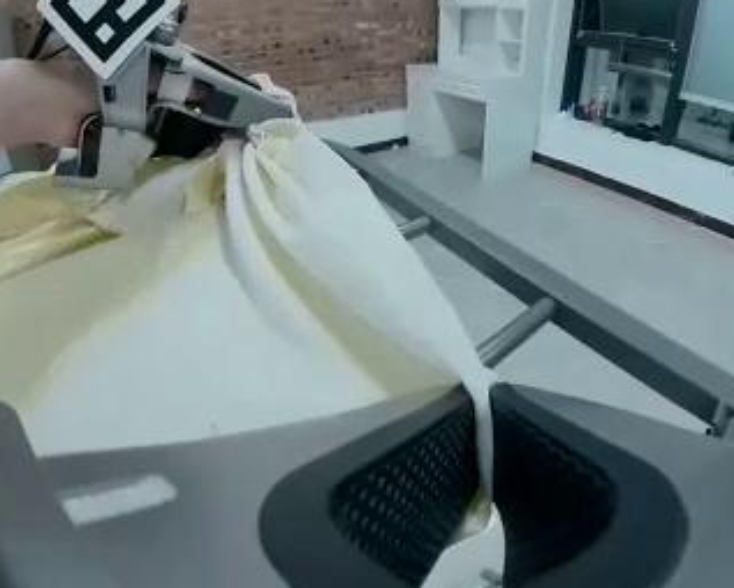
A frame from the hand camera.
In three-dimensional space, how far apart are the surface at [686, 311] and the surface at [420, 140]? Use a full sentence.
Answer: The straight-line distance between the surface at [686, 311] and the surface at [420, 140] is 2455mm.
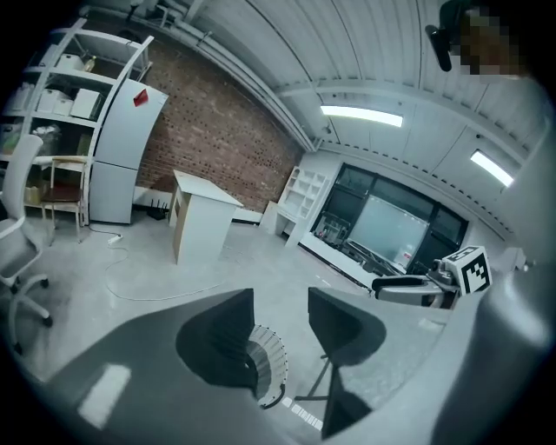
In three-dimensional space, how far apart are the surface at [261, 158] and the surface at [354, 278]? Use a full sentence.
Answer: The straight-line distance between the surface at [261, 158] and the surface at [354, 278] is 3385mm.
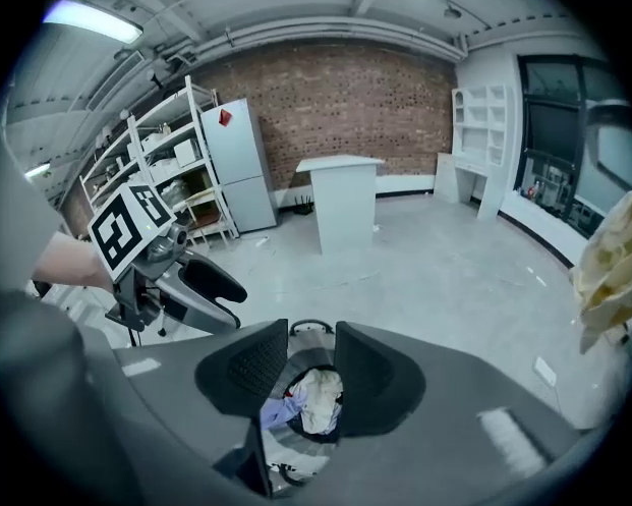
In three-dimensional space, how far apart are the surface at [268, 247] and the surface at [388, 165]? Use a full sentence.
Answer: The straight-line distance between the surface at [268, 247] and the surface at [388, 165] is 2177mm.
